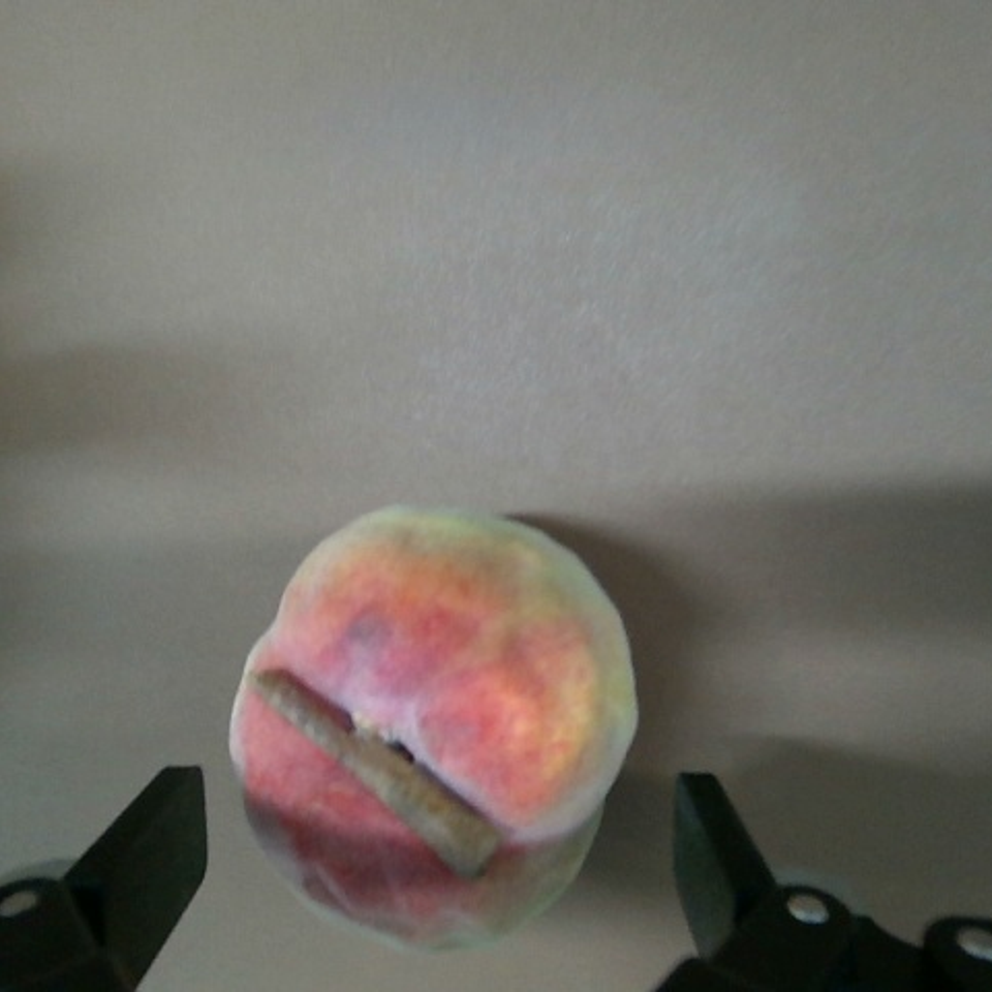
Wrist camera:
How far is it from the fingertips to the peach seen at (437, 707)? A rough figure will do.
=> roughly 4 cm
